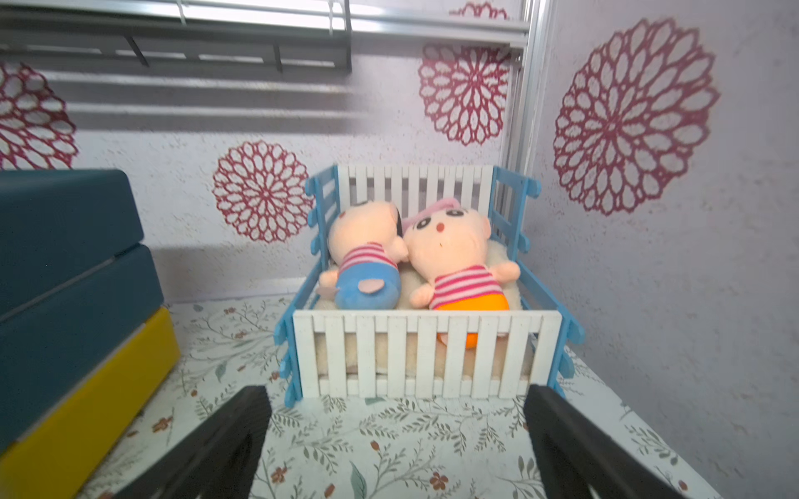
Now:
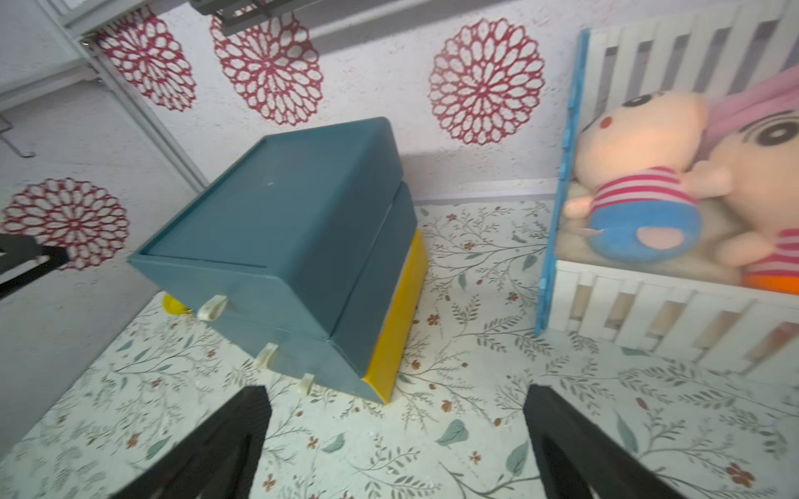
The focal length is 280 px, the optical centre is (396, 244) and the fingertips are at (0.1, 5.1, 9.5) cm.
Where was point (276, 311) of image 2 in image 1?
out of view
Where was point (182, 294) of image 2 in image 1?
out of view
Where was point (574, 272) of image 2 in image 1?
[306, 317]
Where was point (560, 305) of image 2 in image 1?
[306, 361]
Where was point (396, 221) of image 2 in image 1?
[119, 281]
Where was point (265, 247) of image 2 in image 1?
out of view
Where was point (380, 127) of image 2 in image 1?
[110, 172]
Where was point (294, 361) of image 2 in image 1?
out of view
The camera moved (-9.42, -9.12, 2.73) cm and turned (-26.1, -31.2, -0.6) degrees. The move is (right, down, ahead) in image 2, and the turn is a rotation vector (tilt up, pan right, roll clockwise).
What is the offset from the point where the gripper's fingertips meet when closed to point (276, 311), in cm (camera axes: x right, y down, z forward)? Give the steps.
Same point in image 1: out of view, so can't triangulate
Depth ≈ 21.8 cm
Right of the camera ≈ -9.3 cm
Down from the camera ≈ 4.9 cm
From the fingertips = (right, down, depth) - fingertips = (-9.3, 4.9, 21.8) - (0.1, 5.1, 9.5) = (-9.4, -0.2, 12.3) cm
Between the fingers? no
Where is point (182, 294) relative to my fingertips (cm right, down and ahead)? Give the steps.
Same point in image 1: out of view, so can't triangulate
Depth ≈ 25.8 cm
Right of the camera ≈ -19.8 cm
Down from the camera ≈ 4.3 cm
From the fingertips = (right, down, depth) - fingertips = (-19.8, 4.3, 25.8) - (0.1, 5.1, 9.5) = (-19.9, -0.8, 16.3) cm
Between the fingers? no
